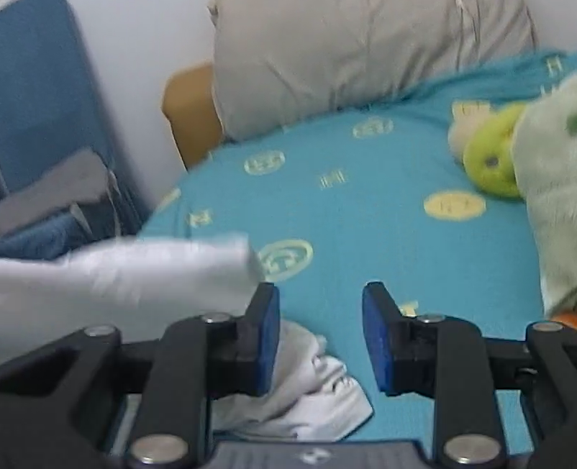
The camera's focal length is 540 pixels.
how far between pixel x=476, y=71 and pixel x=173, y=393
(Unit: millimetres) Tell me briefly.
Straight-line distance, pixel x=476, y=71 to pixel x=173, y=393: 983 mm.
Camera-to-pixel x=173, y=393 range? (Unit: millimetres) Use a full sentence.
In this image, the depth of pixel x=173, y=393 is roughly 74 mm.
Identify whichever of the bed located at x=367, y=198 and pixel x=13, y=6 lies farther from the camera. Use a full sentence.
Of the bed located at x=367, y=198 and pixel x=13, y=6, the more distant from the viewpoint is pixel x=13, y=6.
